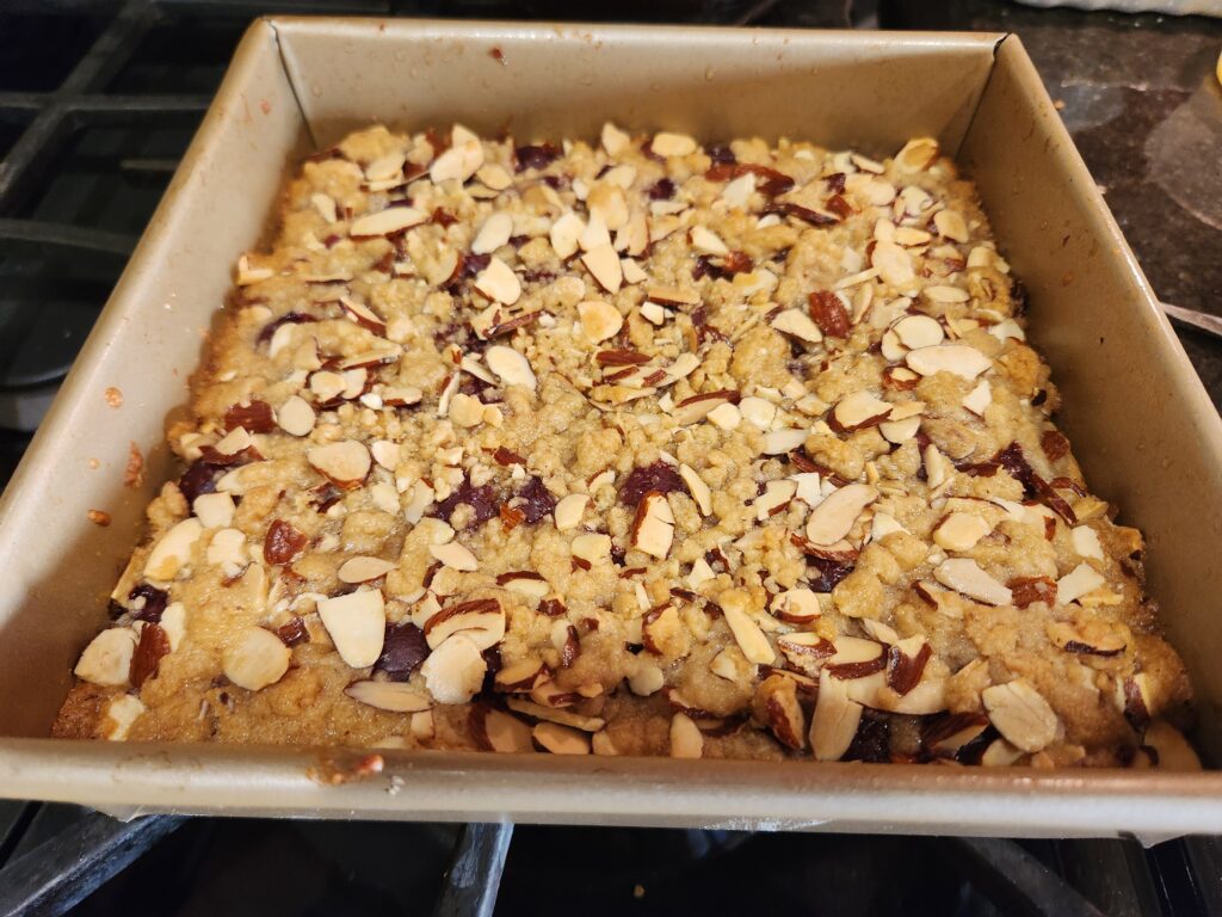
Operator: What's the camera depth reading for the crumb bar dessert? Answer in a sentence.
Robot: The camera is 242 mm from the crumb bar dessert.
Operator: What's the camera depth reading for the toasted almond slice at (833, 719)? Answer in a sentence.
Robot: The camera is 209 mm from the toasted almond slice at (833, 719).
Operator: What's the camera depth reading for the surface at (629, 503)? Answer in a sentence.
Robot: The camera is 238 mm from the surface at (629, 503).
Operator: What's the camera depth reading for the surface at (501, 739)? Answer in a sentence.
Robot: The camera is 205 mm from the surface at (501, 739).
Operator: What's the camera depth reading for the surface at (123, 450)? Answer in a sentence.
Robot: The camera is 234 mm from the surface at (123, 450).
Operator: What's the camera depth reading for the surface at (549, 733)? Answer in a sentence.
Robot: The camera is 206 mm from the surface at (549, 733).
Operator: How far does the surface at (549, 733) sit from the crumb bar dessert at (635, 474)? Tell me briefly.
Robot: Approximately 66 mm.
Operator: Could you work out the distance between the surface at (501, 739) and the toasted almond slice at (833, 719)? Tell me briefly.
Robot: Just about 68 mm.
